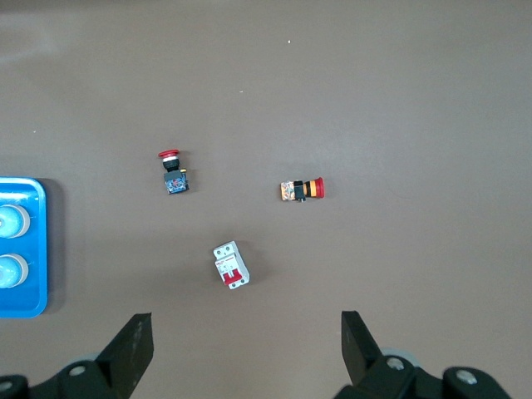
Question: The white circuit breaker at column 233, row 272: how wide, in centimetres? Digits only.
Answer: 4.6

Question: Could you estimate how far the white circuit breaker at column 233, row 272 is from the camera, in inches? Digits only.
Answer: 21.6

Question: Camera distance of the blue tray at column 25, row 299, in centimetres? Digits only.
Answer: 62.3

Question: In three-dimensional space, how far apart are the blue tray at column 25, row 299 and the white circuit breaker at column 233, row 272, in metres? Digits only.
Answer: 0.430

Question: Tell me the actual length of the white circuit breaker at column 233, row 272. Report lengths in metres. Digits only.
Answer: 0.077

